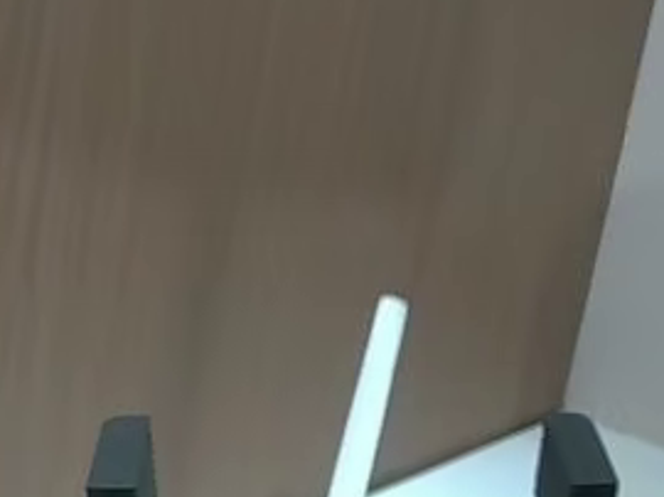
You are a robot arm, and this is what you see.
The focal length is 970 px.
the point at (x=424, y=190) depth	22 inches
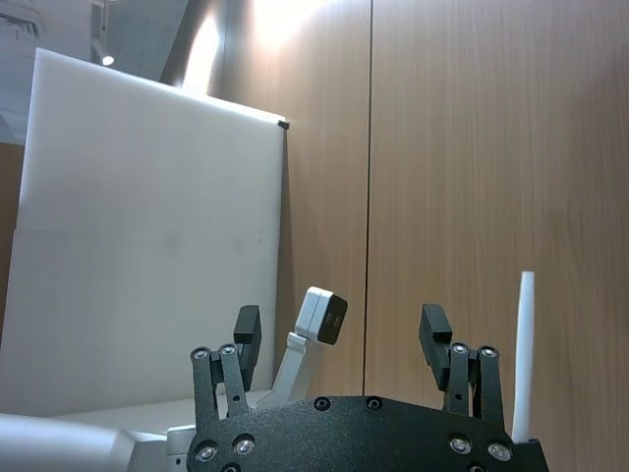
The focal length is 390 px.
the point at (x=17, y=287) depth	29 inches
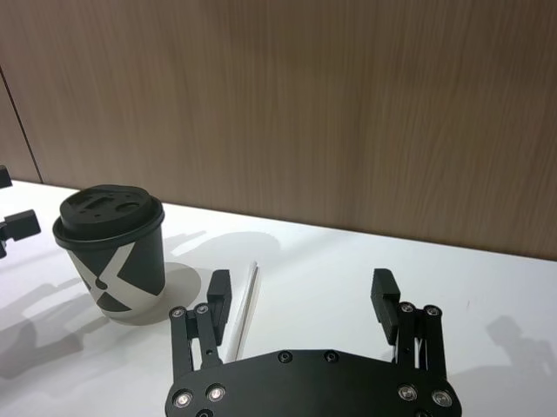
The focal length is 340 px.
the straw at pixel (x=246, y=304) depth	13 inches
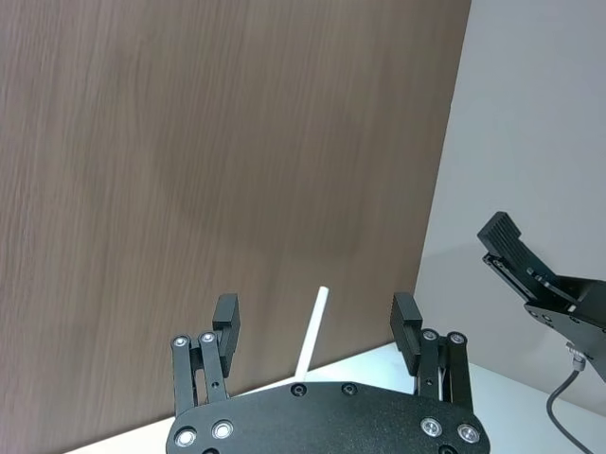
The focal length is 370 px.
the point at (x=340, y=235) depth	22 inches
